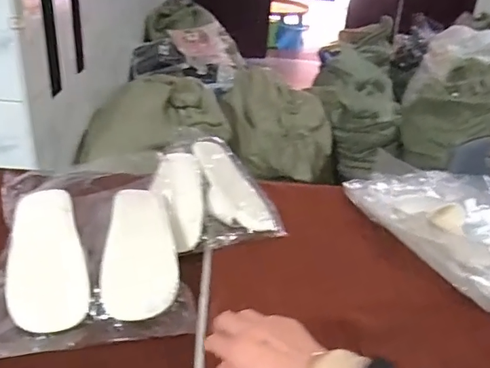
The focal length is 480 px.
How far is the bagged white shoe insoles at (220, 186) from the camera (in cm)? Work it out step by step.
Endpoints: (180, 127), (233, 243)
Actual size ≈ 23.6 cm
Size in the image = √((233 - 180)² + (243 - 127)²) = 128 px
Distance from the camera = focal length · actual size / size in the image = 480 · 23.6 / 128 = 88.5 cm
